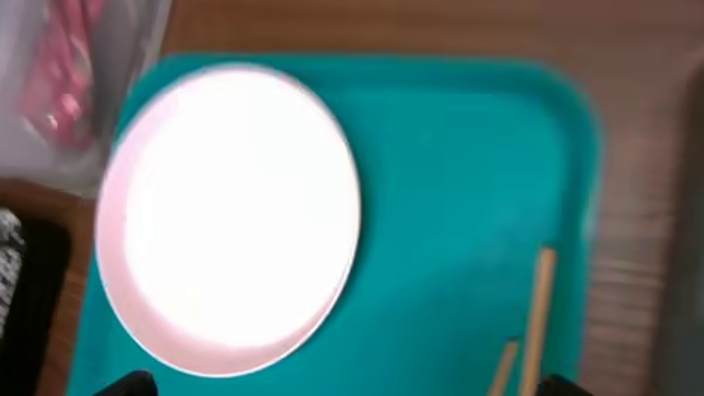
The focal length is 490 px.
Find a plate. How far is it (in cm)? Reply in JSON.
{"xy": [230, 213], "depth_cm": 30.1}
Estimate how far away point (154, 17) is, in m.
0.344
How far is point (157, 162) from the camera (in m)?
0.322
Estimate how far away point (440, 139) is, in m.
0.265
